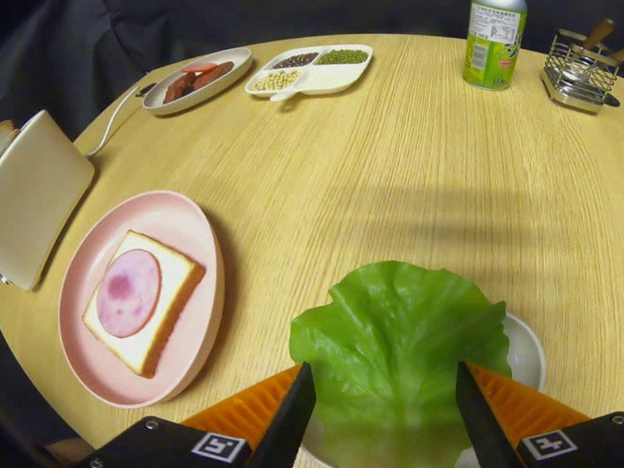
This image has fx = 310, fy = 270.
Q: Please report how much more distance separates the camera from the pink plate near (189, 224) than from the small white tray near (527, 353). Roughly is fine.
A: ~12 cm.
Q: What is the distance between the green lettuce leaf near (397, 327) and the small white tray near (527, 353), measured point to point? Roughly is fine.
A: ~9 cm.
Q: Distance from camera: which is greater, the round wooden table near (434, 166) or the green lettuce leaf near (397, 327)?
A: The round wooden table.
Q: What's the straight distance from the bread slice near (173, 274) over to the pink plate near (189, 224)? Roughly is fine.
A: ~6 cm.
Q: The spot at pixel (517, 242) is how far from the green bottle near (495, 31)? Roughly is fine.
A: ~25 cm.
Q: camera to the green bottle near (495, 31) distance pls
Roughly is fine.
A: ~21 cm.
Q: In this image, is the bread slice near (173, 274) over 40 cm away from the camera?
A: No.
